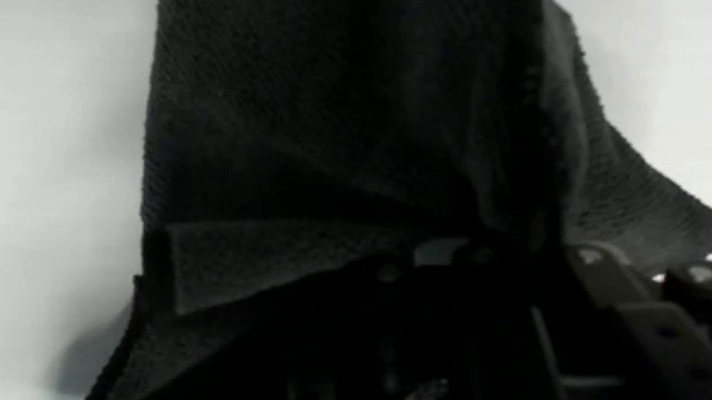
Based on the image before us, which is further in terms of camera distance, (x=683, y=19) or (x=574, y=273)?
(x=683, y=19)

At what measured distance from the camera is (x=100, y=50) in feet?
0.644

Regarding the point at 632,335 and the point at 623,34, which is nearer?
the point at 632,335

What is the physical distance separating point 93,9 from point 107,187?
0.174 feet

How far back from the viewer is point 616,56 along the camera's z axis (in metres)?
0.227

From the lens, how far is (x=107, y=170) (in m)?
0.206

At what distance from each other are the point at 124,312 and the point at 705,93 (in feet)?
0.694

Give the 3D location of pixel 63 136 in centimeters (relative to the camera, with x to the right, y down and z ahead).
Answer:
(-8.7, -1.9, 20.1)

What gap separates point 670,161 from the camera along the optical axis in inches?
9.51

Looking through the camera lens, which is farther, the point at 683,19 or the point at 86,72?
the point at 683,19

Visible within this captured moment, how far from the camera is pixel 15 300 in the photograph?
0.695 feet

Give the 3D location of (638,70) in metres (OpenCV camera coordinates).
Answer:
(0.098, -0.045, 0.230)

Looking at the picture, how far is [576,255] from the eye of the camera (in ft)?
0.420

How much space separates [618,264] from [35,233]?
166 millimetres

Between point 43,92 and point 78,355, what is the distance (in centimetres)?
8.4

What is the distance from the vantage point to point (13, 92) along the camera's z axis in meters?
0.195

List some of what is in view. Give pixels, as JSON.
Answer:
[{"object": "towel", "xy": [320, 31]}]

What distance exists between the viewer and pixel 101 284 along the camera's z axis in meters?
0.215
